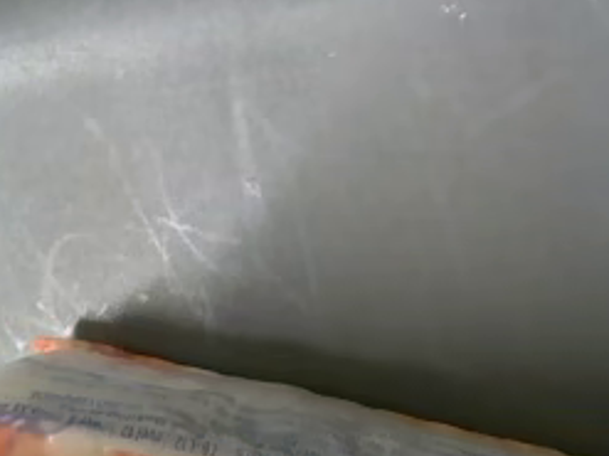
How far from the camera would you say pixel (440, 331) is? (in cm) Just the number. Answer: 9.3
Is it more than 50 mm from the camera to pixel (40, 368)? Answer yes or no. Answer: Yes
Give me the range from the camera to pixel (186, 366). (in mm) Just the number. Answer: 99
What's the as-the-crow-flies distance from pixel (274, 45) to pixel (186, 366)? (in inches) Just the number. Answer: 1.6
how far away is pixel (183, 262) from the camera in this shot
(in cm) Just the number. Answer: 9.9
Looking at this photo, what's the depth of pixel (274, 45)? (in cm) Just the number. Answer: 9.4
